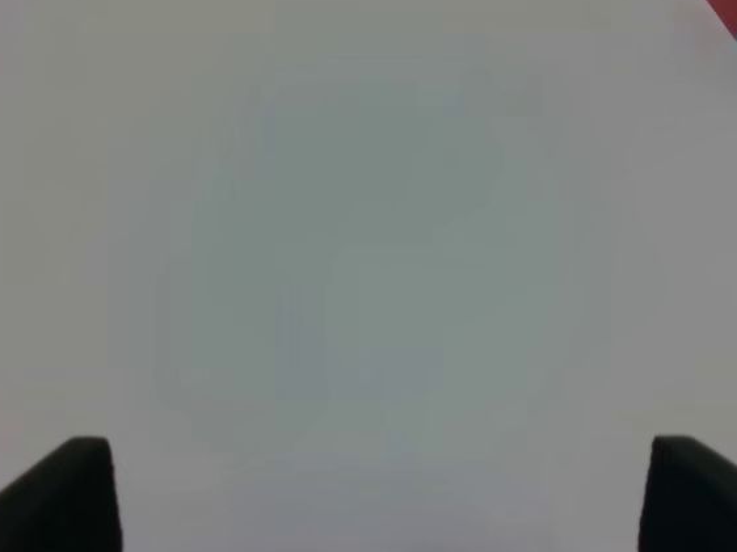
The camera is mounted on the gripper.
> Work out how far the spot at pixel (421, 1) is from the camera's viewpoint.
about 47.4 cm
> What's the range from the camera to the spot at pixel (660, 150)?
about 41.0 cm
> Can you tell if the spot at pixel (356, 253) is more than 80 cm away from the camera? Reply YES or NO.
NO
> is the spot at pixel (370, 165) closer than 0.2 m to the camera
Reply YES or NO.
NO
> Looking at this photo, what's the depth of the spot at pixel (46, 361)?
about 35.7 cm
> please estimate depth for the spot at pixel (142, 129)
about 42.8 cm
